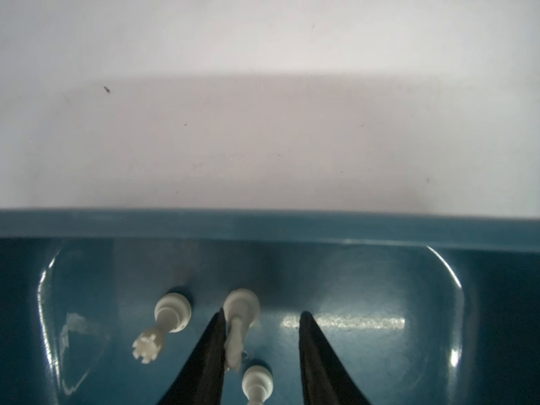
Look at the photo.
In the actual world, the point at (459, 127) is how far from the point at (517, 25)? 44 mm
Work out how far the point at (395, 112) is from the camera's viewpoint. 105 mm
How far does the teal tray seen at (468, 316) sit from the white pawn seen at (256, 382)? 107 mm
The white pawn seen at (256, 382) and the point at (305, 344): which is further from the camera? the white pawn seen at (256, 382)
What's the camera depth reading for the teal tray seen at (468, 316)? 112 mm
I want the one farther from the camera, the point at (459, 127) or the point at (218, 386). the point at (459, 127)
